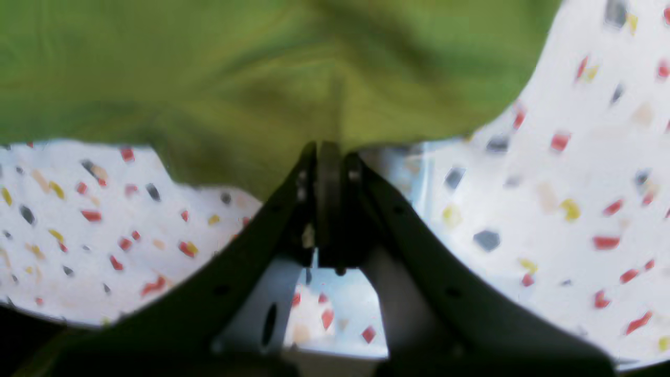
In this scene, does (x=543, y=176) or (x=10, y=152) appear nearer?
(x=543, y=176)

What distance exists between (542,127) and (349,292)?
137 mm

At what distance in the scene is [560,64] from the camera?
12.6cm

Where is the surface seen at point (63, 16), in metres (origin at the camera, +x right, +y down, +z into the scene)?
(-0.136, -0.086, 0.140)

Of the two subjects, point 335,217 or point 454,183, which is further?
point 454,183

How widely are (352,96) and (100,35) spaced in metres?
0.129

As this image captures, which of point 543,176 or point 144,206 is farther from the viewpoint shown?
point 144,206

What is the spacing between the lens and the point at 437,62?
118 millimetres

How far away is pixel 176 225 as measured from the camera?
18.2cm

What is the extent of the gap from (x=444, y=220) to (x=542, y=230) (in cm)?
5.1

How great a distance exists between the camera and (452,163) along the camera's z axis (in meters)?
0.146

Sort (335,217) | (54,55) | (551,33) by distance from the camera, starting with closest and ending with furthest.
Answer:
1. (335,217)
2. (551,33)
3. (54,55)

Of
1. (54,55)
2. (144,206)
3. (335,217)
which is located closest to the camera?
(335,217)

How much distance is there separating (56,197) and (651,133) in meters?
0.339

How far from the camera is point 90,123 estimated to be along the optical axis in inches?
6.07

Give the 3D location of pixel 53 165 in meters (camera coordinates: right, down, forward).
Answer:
(-0.182, -0.015, 0.182)

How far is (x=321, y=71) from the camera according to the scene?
0.130 m

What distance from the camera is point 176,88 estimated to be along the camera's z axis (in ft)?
0.466

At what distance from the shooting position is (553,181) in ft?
0.468

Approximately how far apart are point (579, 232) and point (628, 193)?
0.028 meters

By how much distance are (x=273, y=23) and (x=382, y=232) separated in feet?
0.348

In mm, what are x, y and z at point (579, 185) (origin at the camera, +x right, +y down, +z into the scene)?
(121, -2, 141)

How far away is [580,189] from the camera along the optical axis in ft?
0.466
